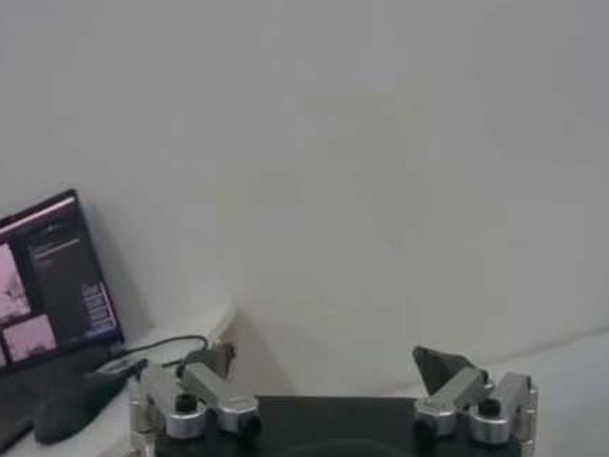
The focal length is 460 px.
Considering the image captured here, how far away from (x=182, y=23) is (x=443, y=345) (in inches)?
23.77

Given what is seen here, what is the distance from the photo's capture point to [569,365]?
1.926ft

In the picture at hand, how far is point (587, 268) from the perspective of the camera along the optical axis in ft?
2.037

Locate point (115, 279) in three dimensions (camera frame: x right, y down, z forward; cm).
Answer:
(-31.4, 8.5, 76.3)

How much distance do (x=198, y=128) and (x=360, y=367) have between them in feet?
1.444

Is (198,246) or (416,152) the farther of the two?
(198,246)

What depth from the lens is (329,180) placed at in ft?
2.189

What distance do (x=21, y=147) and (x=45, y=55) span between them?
0.503ft

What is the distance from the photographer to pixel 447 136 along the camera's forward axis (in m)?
0.627

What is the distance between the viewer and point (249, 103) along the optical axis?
67.1 centimetres

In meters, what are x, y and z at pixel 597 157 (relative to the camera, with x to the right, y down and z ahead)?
(0.382, -0.092, 0.596)

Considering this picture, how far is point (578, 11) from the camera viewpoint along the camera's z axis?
1.877 ft

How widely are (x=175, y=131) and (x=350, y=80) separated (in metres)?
0.271

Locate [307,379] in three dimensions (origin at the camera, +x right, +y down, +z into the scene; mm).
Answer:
(4, 240, 730)

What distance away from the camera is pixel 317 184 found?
2.205 feet

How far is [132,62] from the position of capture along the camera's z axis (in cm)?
69.4

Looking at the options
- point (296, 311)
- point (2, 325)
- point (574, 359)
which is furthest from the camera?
point (2, 325)

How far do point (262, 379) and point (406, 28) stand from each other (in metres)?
0.563

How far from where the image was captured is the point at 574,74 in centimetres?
58.5

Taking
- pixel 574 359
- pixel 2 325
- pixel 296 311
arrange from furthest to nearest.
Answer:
pixel 2 325, pixel 296 311, pixel 574 359

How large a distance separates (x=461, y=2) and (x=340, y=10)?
156mm

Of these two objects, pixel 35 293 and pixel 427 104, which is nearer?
pixel 427 104
